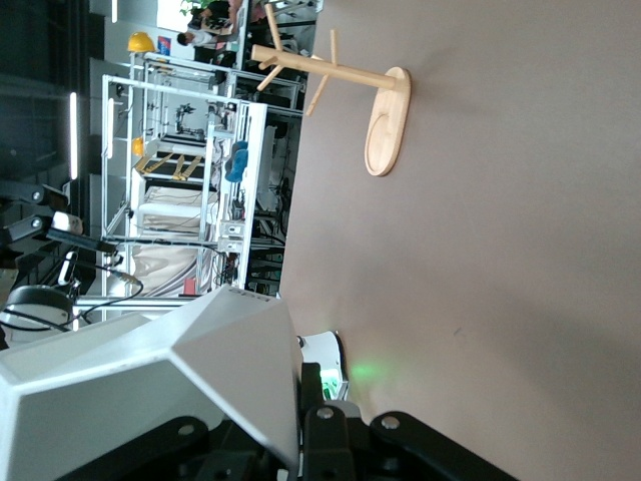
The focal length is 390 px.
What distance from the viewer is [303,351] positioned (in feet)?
3.151

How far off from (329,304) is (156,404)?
3.154 ft

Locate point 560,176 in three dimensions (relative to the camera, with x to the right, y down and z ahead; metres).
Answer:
(0.266, -0.073, 0.430)

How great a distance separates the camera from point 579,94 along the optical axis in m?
0.414

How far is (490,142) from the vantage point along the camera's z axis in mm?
538

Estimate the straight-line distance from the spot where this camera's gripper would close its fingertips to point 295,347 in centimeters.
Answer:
1.5

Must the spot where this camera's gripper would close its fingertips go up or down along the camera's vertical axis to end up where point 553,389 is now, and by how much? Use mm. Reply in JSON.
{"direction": "down", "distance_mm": 102}

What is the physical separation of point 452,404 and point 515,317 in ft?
0.616

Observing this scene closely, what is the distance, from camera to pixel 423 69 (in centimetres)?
71.4

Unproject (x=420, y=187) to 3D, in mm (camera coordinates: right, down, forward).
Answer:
(176, -98, 700)

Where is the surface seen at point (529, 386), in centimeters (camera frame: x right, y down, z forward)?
(24.3, 16.9, 45.2)

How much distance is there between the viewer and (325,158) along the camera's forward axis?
1.224m

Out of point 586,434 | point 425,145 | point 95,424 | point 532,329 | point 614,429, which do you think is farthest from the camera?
point 425,145

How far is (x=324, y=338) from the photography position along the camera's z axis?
998 millimetres

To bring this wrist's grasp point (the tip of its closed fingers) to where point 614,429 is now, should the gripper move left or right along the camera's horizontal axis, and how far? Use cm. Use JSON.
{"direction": "right", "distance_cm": 28.2}

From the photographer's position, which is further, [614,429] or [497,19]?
[497,19]

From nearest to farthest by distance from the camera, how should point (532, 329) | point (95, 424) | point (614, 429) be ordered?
point (95, 424)
point (614, 429)
point (532, 329)

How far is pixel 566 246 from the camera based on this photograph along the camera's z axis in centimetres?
41.7

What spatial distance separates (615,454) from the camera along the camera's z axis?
0.356 meters

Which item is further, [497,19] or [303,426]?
[497,19]

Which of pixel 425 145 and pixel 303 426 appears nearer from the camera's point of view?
pixel 303 426

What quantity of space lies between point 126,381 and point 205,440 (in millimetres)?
51

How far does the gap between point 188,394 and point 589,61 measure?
0.488 meters

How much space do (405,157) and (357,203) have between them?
229 millimetres

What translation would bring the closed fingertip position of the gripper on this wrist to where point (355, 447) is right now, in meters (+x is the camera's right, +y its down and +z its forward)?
(0.020, -0.002, -0.056)

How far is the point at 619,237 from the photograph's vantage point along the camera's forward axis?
365 mm

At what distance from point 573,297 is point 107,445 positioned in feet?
1.424
